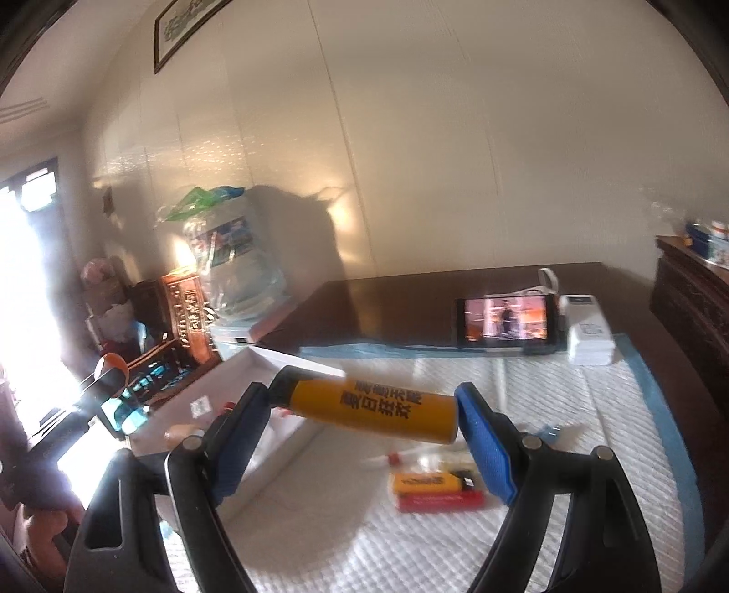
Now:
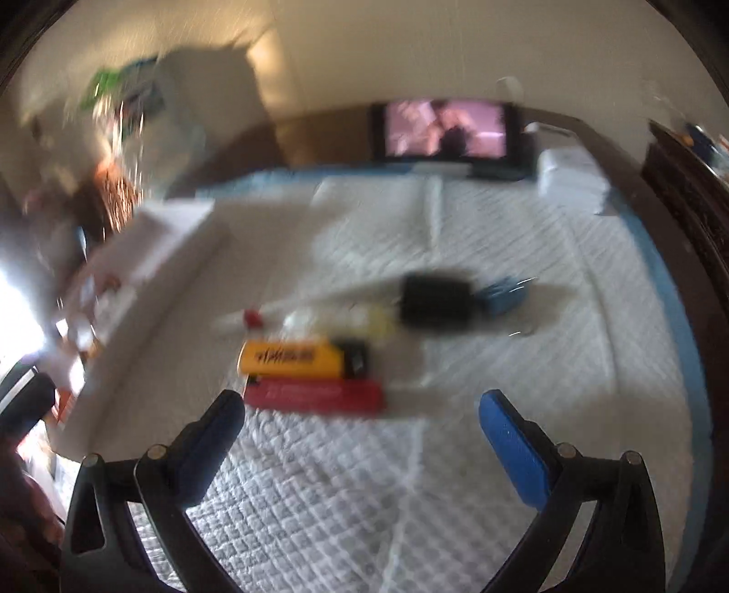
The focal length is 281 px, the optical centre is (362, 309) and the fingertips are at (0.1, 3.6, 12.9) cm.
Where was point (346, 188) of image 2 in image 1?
[437, 366]
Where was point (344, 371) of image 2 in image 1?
[461, 487]
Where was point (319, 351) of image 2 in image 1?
[445, 477]
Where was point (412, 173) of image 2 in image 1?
[483, 354]
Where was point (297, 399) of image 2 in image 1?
[433, 504]
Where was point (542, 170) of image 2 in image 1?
[570, 343]
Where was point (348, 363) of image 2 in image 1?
[463, 482]
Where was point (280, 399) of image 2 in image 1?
[422, 505]
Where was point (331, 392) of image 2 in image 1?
[454, 499]
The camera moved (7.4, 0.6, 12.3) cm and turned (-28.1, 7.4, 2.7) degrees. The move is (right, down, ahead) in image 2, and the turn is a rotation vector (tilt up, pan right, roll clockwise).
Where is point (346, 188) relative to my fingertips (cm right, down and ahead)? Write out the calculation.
Same point in image 1: (437, 366)
Lens distortion: too large to triangulate
Estimated depth ≈ 27.7 cm
Right of the camera ≈ -1.7 cm
Down from the camera ≈ -12.8 cm
Offset = (right, down, depth) − fingertips = (-1.7, -12.8, 27.7) − (0.1, 3.6, 12.9) = (-1.8, -16.4, 14.8) cm
If I closed now, would that point be between the fingertips? no
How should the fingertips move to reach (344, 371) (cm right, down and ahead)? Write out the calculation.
Same point in image 1: (461, 487)
Lens distortion: too large to triangulate
Estimated depth ≈ 14.0 cm
Right of the camera = (x − centre x) × depth / focal length = (344 − 362) × 14.0 / 281 = -0.9 cm
Down from the camera = (y − centre y) × depth / focal length = (371 − 309) × 14.0 / 281 = 3.1 cm
Offset = (right, down, depth) − fingertips = (-0.9, 3.1, 14.0) − (0.1, 3.6, 12.9) = (-1.0, -0.5, 1.1) cm
If I closed now, would that point be between the fingertips? maybe
